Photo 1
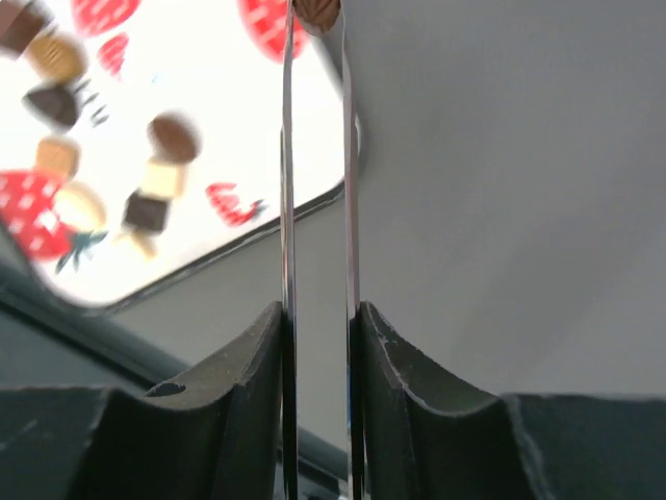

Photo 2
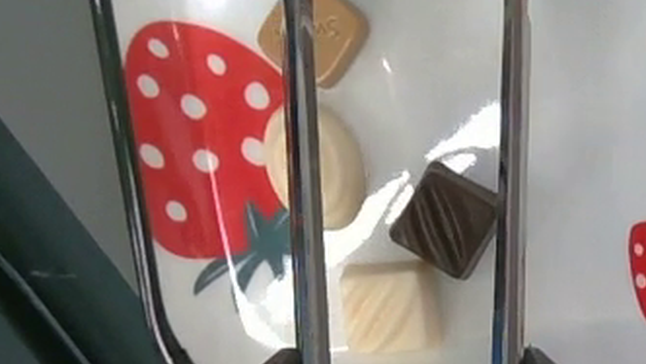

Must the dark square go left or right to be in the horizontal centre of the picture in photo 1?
Right
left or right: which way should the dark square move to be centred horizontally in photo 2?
Left
